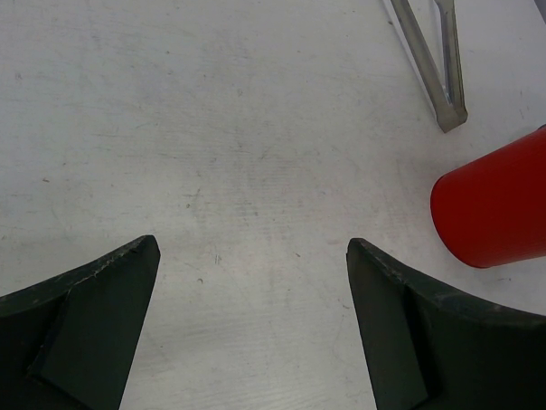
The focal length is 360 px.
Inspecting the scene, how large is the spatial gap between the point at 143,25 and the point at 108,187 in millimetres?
152

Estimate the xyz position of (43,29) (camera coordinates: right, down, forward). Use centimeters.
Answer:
(-17.4, -13.4, 26.2)

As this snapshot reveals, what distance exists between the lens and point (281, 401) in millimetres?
244

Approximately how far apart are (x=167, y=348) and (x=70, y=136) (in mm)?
161

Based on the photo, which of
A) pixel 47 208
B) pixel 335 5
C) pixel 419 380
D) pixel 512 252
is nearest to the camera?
pixel 419 380

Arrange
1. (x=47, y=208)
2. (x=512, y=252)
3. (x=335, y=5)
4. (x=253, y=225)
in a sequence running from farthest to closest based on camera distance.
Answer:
(x=335, y=5) → (x=512, y=252) → (x=253, y=225) → (x=47, y=208)

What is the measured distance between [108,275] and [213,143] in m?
0.200

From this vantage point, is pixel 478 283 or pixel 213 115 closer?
pixel 213 115

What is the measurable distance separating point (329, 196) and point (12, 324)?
0.274m

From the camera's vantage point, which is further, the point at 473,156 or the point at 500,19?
the point at 500,19

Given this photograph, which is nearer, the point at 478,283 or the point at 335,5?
the point at 478,283

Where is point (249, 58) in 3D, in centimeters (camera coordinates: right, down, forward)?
(-2.3, -13.9, 33.4)

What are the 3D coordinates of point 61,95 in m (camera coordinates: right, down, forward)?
(-0.154, -0.080, 0.252)

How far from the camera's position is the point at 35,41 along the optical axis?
25.7cm

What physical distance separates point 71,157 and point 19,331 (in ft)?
0.673

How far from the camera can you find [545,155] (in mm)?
253

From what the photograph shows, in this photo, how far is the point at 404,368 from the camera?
0.088 meters

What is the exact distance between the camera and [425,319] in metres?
0.077

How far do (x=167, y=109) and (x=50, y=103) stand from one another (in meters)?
0.083

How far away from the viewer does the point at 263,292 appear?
0.868 ft

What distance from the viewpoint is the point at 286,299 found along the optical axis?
270 millimetres

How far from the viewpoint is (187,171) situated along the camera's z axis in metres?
0.272

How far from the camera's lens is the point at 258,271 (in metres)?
0.268
